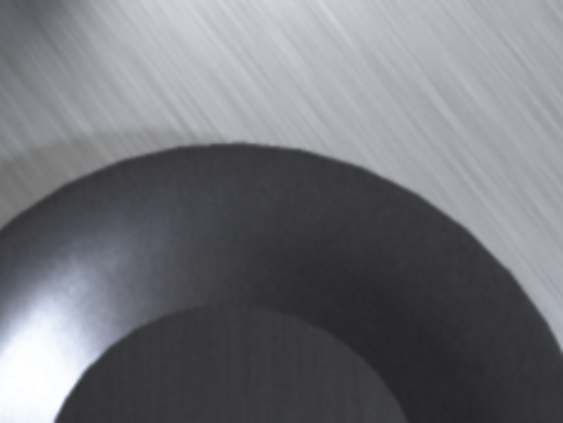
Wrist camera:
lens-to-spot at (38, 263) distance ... 248 millimeters.
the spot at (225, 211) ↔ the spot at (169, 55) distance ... 50 millimeters.
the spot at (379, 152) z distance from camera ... 294 millimeters.
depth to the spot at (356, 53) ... 300 millimeters.
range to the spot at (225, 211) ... 265 millimeters.
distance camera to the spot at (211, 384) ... 264 millimeters.
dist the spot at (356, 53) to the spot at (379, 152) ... 28 millimeters.
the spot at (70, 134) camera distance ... 274 millimeters.
